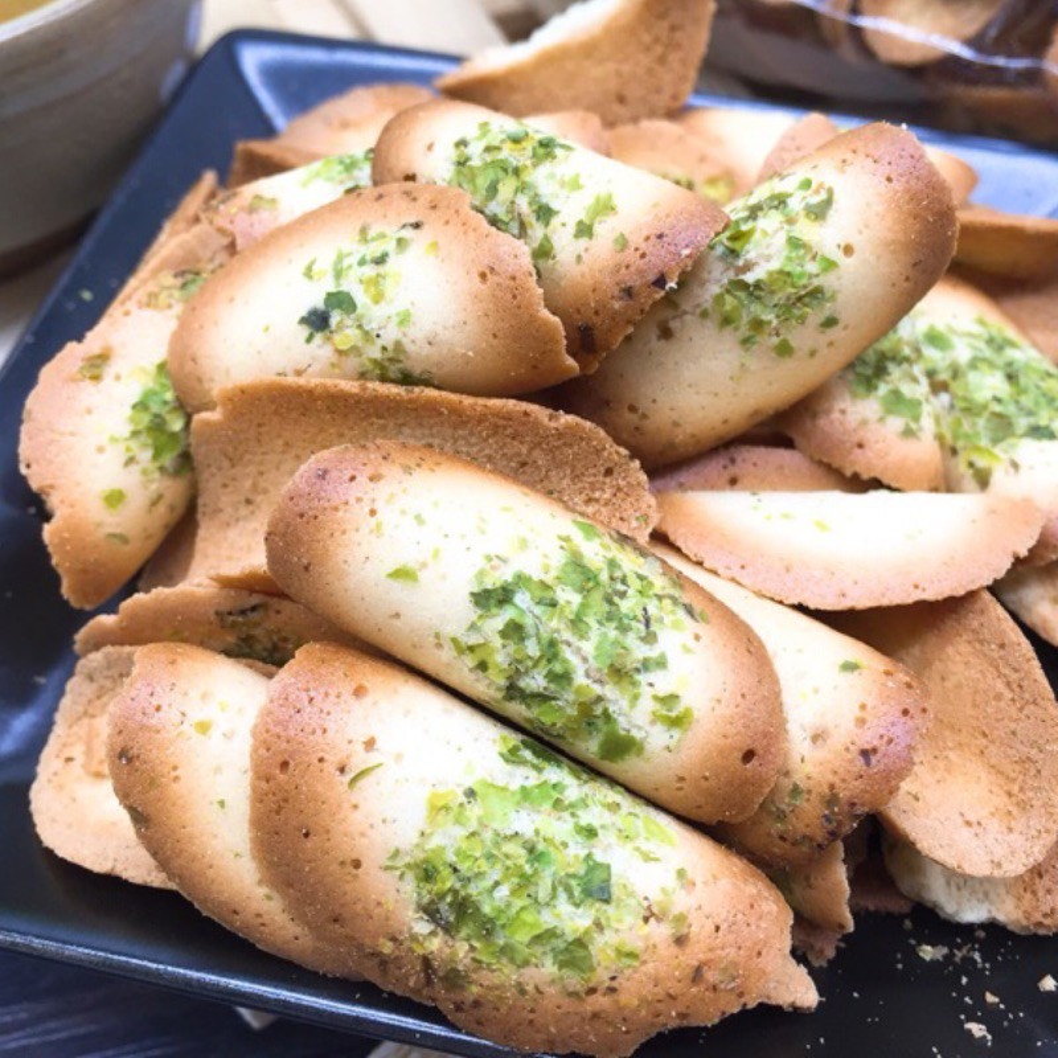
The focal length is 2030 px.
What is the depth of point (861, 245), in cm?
26.3
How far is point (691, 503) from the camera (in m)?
0.270
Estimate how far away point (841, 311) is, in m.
0.265
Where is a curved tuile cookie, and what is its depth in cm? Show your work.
Position in the image: (536, 620)
Endpoints: (290, 486), (782, 759)
Size in pixels = sqrt((782 - 290)^2 + (759 - 486)^2) = 563 px
True size: about 6.7 cm
Depth = focal length * true size / size in pixels = 2030 * 6.7 / 563 = 24.2 cm
